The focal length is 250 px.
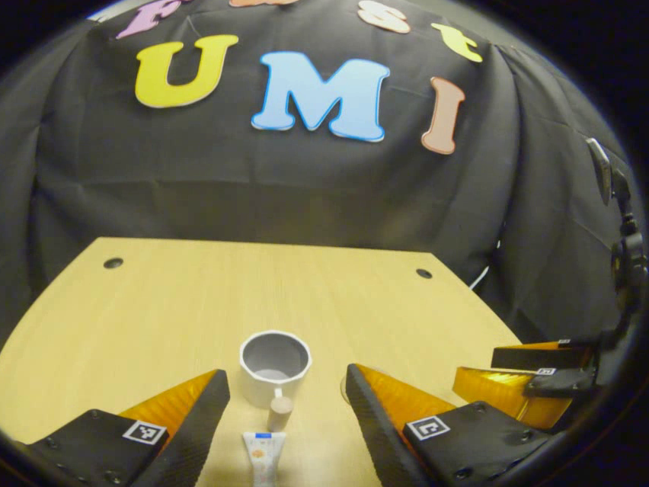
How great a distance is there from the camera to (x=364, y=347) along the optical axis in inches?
15.75

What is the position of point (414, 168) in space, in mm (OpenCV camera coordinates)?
(298, -279, 726)

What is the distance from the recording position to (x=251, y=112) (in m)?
0.570

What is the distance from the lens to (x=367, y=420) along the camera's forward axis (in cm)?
8.3

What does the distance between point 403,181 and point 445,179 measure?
0.174 meters

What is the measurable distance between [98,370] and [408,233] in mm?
928

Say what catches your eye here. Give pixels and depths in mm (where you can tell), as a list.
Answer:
- toothpaste tube (264, 469)
- wooden desk (164, 316): 353 mm
- white cup (274, 364)

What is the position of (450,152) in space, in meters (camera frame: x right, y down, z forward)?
(0.444, -0.356, 0.706)

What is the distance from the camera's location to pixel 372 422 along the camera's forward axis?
0.257ft

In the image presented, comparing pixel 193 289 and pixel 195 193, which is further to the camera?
pixel 195 193

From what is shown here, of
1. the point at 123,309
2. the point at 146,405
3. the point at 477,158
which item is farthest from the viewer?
the point at 477,158

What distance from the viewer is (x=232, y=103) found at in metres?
0.543

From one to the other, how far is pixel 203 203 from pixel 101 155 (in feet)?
1.343

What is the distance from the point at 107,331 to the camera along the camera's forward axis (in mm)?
273

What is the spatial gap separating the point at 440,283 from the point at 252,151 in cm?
70.7

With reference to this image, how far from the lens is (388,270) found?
0.709m

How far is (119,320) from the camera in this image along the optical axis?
12.07 inches
